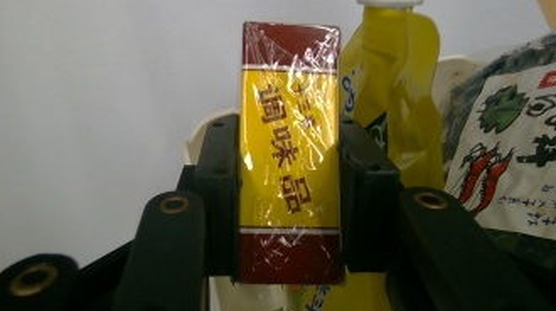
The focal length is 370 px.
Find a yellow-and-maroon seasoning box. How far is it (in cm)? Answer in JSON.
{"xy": [290, 241], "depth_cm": 8.4}
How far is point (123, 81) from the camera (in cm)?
29.5
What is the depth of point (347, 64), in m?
0.16
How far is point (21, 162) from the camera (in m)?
0.28
